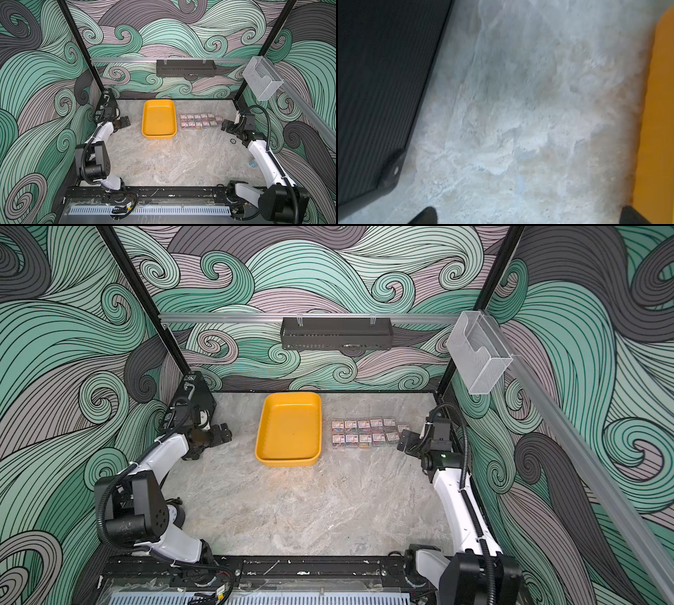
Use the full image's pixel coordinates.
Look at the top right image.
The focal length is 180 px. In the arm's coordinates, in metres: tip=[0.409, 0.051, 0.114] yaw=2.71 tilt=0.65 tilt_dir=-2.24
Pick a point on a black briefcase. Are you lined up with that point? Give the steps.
Black briefcase: pixel (350, 71)
Where the gripper would land if it went straight down: (511, 176)
Offset right in the picture ≈ -0.089 m
Offset up in the picture ≈ 0.067 m
Picture right, in the arm's axes = (cos(yaw), sin(yaw)) = (cos(2.71), sin(2.71)) = (-0.908, 0.418)
Picture up, in the arm's axes = (-sin(yaw), cos(yaw)) = (-0.418, -0.908)
Move = offset right × picture right + offset up × picture up = -0.089 × (-0.908, 0.418) + 0.067 × (-0.418, -0.908) = (0.053, -0.098) m
Target = tip + move = (0.409, 0.051) + (0.053, -0.098) = (0.462, -0.047) m
Distance to move = √(0.053² + (-0.098)²) = 0.111 m
Lined up (within 0.02 m)? 0.111 ≥ 0.02, so no
